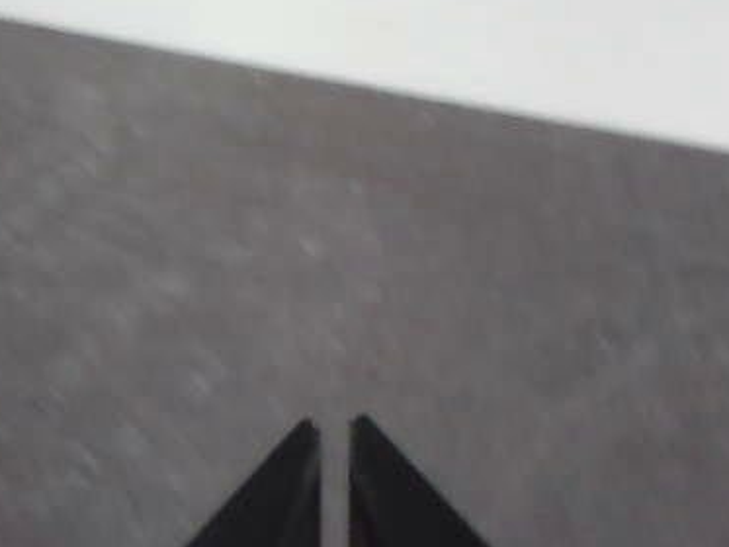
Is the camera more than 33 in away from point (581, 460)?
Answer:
no
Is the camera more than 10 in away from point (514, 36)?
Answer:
yes
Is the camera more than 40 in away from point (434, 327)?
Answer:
no
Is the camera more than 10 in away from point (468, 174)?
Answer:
yes
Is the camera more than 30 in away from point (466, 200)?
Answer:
no
